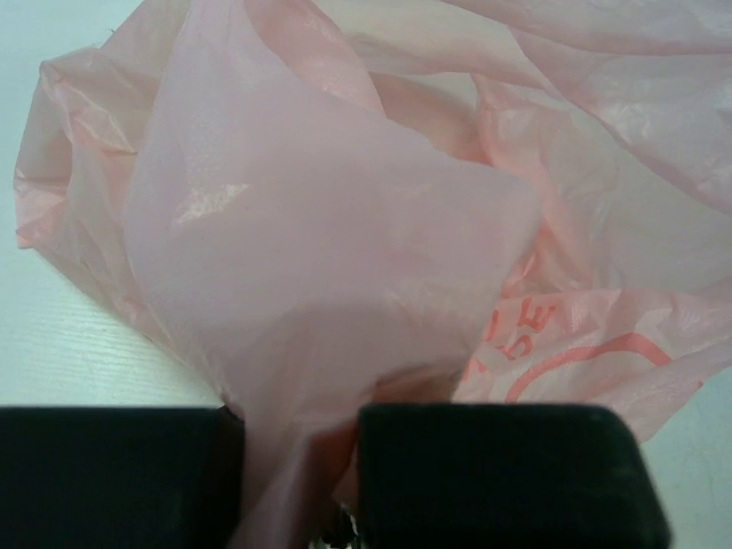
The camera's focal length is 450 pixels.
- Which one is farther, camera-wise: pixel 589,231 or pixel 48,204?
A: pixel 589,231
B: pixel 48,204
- A: pixel 589,231
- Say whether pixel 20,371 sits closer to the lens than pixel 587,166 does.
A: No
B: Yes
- B: Yes
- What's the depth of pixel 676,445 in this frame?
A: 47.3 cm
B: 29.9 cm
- B: 29.9 cm
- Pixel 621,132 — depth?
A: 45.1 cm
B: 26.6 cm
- B: 26.6 cm
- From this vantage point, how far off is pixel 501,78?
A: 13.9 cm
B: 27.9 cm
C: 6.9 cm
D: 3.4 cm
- B: 27.9 cm
